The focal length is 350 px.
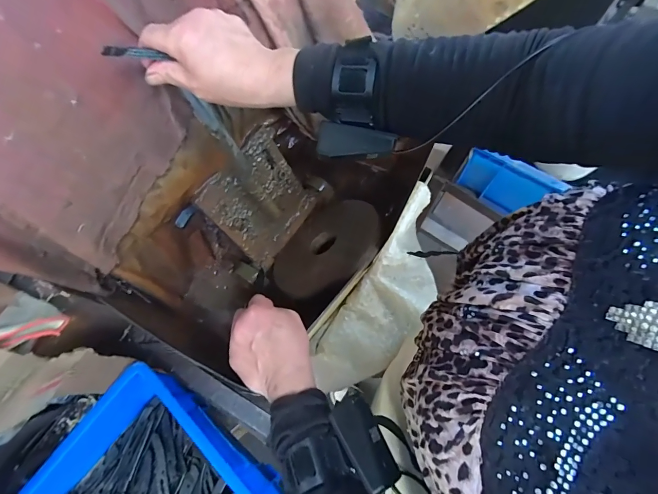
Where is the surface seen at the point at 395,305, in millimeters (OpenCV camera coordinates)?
(109, 95, 564)

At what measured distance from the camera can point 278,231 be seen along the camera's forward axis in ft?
1.932

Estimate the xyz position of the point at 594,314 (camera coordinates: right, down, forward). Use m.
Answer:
(0.142, 0.036, 0.186)

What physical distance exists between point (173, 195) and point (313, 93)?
222 millimetres

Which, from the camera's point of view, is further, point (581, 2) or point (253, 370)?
point (581, 2)

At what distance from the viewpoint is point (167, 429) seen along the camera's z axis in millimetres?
532

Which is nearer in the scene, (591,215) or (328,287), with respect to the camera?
(591,215)

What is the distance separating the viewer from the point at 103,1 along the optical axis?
0.318 metres

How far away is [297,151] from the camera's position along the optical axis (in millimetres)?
637

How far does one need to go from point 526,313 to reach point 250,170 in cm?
37.1

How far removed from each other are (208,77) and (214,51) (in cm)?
2.1

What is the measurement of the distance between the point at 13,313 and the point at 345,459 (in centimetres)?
34.9

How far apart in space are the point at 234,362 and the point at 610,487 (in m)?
0.320

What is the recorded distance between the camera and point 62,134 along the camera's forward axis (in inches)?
12.48

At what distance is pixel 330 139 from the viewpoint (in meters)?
0.310

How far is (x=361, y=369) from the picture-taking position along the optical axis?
52.6 cm

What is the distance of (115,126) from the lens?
34.1cm

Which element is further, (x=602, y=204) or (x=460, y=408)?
(x=602, y=204)

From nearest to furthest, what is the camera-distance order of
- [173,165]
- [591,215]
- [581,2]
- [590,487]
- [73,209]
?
1. [590,487]
2. [591,215]
3. [73,209]
4. [173,165]
5. [581,2]

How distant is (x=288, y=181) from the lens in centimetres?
57.0

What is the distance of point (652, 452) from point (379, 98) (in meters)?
0.275

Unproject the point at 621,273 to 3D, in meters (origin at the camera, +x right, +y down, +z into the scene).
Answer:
(0.160, 0.014, 0.190)

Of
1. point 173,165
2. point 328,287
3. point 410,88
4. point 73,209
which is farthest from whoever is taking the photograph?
point 328,287
